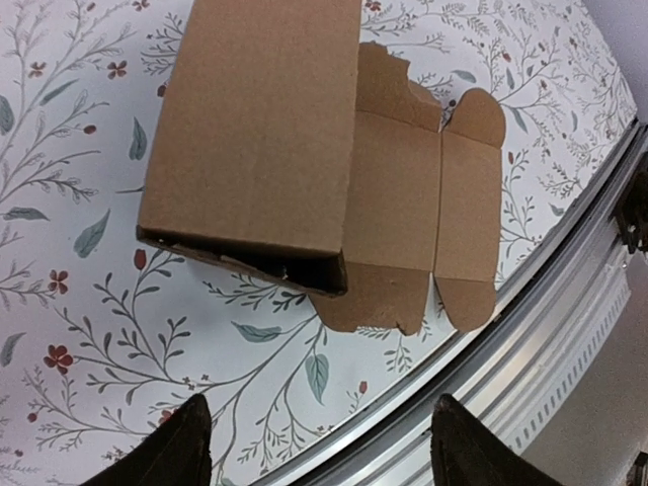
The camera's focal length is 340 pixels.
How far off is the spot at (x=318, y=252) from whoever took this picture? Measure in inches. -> 3.9 inches.
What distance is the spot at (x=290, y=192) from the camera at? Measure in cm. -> 9.6 centimetres.
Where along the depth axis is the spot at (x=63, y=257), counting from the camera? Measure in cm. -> 16.0 centimetres.
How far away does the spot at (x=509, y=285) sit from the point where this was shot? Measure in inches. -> 9.8 inches.
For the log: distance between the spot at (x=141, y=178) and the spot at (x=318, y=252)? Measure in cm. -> 13.3 centimetres.
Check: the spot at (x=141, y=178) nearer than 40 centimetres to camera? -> Yes.
